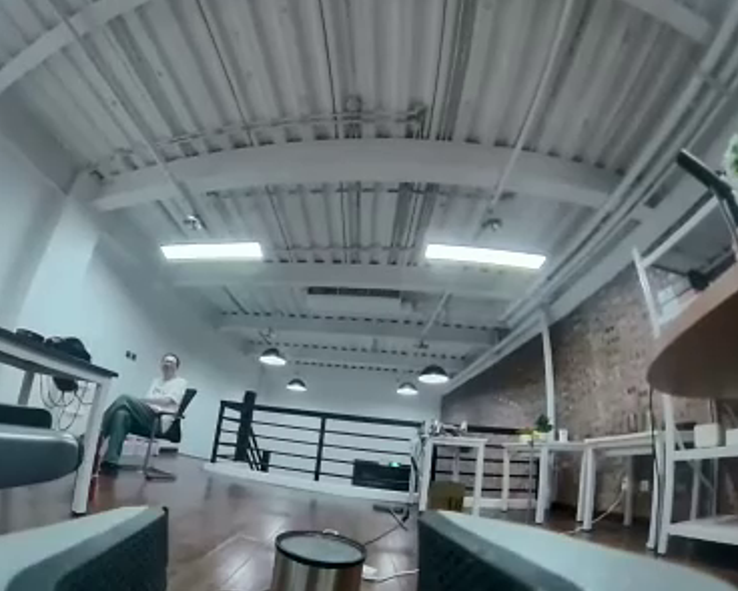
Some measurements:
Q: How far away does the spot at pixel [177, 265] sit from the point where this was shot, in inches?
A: 160.3 inches.
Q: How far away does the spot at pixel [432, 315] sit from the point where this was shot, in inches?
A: 199.9 inches.
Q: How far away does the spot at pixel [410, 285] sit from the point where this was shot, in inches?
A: 159.8 inches.
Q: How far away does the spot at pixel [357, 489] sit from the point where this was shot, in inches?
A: 122.5 inches.
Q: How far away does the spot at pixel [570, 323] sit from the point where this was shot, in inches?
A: 143.2 inches.
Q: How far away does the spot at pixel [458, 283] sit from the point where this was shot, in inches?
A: 161.4 inches.
